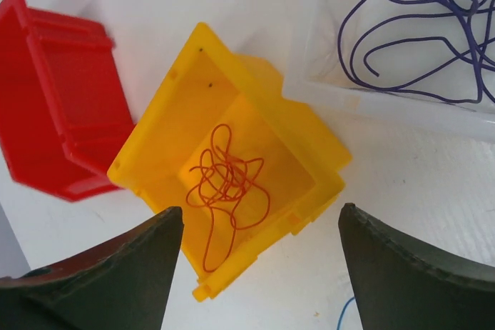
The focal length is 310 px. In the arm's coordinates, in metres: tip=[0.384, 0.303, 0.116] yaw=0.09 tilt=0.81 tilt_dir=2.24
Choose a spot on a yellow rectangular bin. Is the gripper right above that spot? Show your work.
Yellow rectangular bin: at (264, 169)
Spot straight below the gripper: (326, 172)
Error right in the image ≈ -0.052 m
Error up in the image ≈ -0.002 m
Image right, in the arm's axes = (cos(yaw), sin(yaw)) = (cos(0.09), sin(0.09)) = (0.996, 0.090)
Image up, in the arm's axes = (-sin(yaw), cos(yaw)) = (-0.090, 0.996)
Move = error right * image right + error up * image up = -0.052 * (0.996, 0.090) + (-0.002) * (-0.090, 0.996) = (-0.052, -0.007) m
Goal = tip + move = (0.384, 0.303) + (-0.052, -0.007) = (0.332, 0.296) m
Distance to move = sqrt((-0.052)^2 + (-0.007)^2) = 0.052 m
Lined up (within 0.02 m)? 0.052 >= 0.02, so no
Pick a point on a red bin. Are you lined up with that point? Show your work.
Red bin: at (39, 51)
Spot straight below the gripper: (326, 172)
Error right in the image ≈ -0.217 m
Error up in the image ≈ 0.092 m
Image right, in the arm's axes = (cos(yaw), sin(yaw)) = (cos(0.09), sin(0.09)) = (0.996, 0.090)
Image up, in the arm's axes = (-sin(yaw), cos(yaw)) = (-0.090, 0.996)
Move = error right * image right + error up * image up = -0.217 * (0.996, 0.090) + 0.092 * (-0.090, 0.996) = (-0.224, 0.072) m
Goal = tip + move = (0.384, 0.303) + (-0.224, 0.072) = (0.160, 0.375) m
Distance to move = sqrt((-0.224)^2 + 0.072^2) = 0.235 m
Lined up (within 0.02 m)? 0.235 >= 0.02, so no
